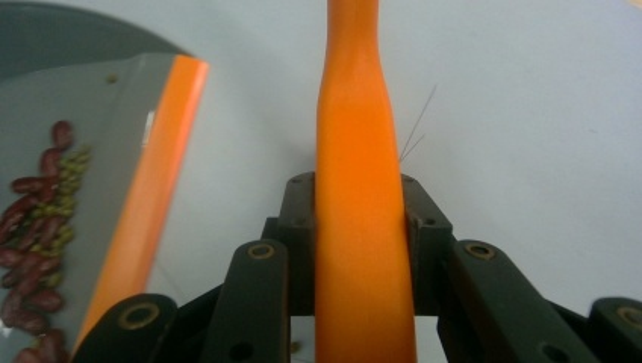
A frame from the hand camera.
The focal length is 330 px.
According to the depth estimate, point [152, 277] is 13.9 cm from the camera.
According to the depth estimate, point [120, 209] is 15.0 cm from the camera.
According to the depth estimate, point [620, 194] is 15.5 cm from the camera.
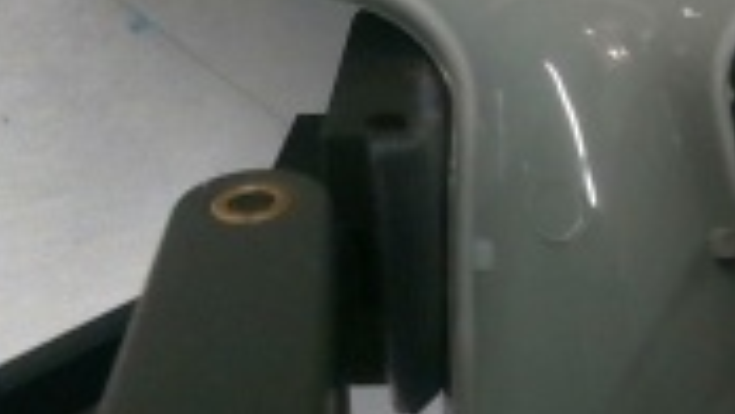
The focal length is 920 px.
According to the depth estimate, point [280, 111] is 13.6 cm from the camera.
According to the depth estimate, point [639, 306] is 8.5 cm from the camera.
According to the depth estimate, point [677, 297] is 8.5 cm from the camera.
